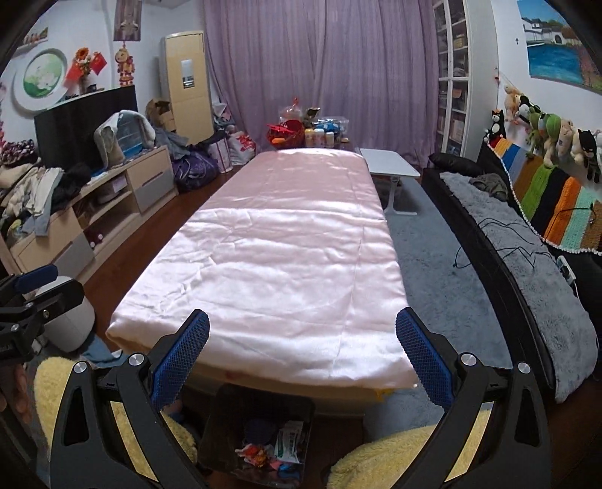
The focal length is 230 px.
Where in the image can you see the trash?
(275,448)

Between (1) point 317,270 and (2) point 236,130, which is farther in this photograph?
(2) point 236,130

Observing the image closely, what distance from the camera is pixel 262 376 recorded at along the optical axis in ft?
0.92

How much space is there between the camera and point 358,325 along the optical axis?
31.6cm

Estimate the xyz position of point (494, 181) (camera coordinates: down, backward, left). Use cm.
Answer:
(-43.9, -109.1, -129.3)

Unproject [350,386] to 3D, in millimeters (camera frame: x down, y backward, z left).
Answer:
(180, -256, -65)

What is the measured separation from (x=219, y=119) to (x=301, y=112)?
4.556 ft

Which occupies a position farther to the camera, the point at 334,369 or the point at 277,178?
the point at 277,178

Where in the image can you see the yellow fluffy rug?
(380, 455)

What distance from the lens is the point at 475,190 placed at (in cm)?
113.4

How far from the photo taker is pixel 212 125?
209.5cm

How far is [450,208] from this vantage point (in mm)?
1172

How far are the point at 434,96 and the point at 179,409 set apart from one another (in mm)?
2957

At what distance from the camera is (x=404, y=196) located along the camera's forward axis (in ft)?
5.08

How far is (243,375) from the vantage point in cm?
29.1

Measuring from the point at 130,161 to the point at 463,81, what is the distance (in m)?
2.70

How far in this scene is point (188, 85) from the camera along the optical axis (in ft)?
5.61

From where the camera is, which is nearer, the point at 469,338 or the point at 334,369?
the point at 334,369

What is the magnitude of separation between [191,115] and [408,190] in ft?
7.02
